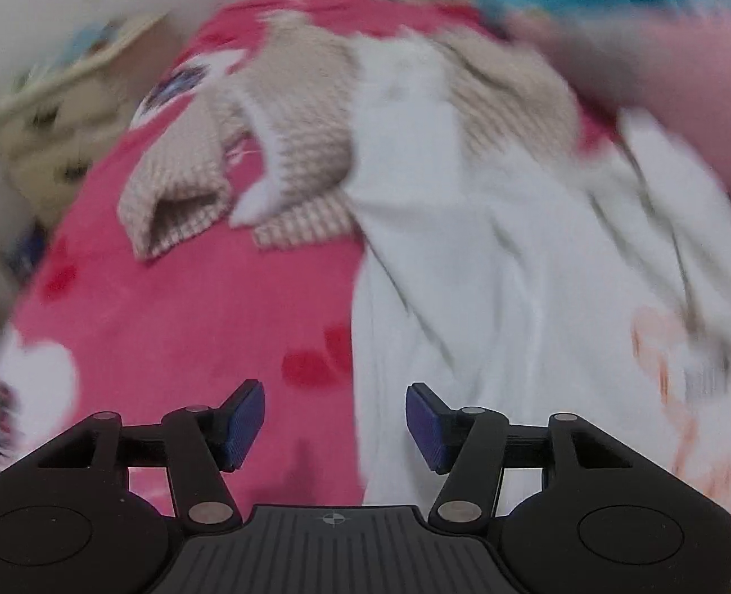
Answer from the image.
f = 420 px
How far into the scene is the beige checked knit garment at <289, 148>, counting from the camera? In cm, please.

32.1 cm.

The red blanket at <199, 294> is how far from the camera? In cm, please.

30.7 cm.

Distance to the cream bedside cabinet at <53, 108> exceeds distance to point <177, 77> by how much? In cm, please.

13.9 cm.

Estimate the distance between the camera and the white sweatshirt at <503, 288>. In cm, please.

26.9 cm.

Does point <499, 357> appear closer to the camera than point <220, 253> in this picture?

Yes.

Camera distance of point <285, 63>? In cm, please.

40.2 cm.

